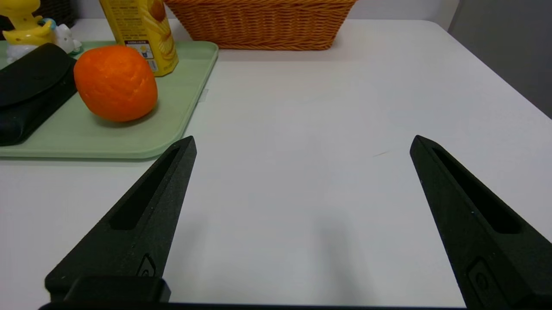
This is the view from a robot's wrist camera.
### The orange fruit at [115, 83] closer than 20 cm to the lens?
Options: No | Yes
No

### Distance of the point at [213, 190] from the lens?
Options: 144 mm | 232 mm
232 mm

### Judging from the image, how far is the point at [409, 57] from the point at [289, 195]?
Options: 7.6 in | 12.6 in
12.6 in

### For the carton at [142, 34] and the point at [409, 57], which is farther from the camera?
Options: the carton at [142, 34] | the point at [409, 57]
the point at [409, 57]

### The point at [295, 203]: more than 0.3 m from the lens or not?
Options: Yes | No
No

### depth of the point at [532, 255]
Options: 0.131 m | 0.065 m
0.065 m

